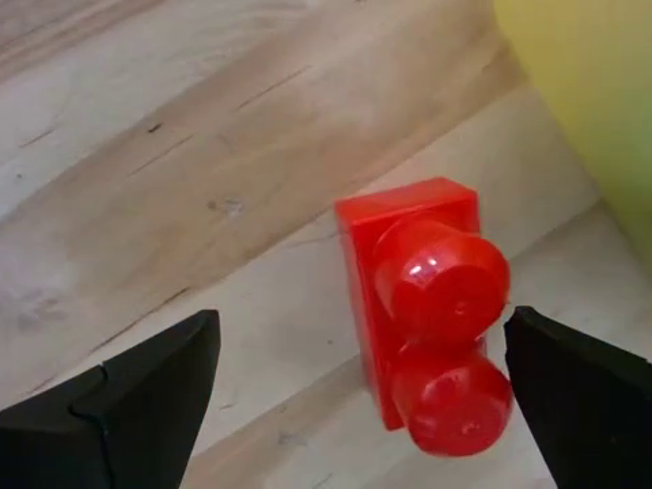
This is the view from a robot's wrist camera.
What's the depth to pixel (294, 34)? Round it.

The z-distance from the camera to pixel (294, 34) is 0.10 metres.

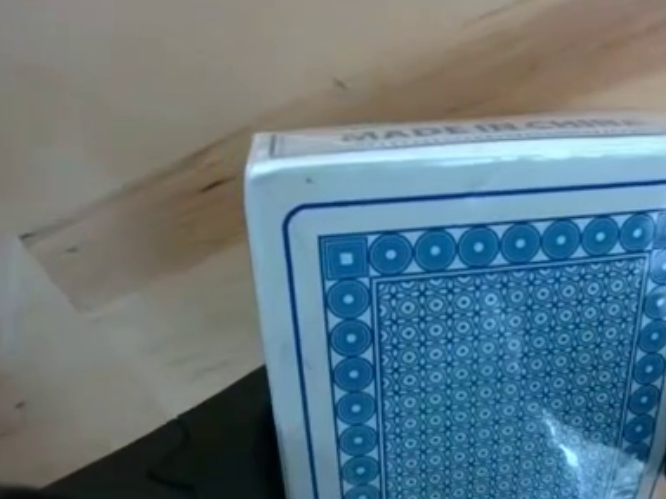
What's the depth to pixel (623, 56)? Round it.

The z-distance from the camera to pixel (623, 56) is 0.08 metres.

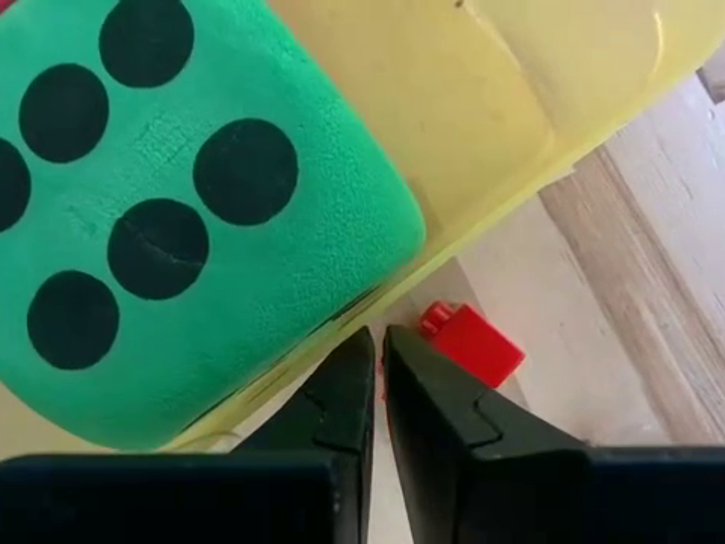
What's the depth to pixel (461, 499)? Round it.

The z-distance from the camera to pixel (461, 499) is 0.07 metres.

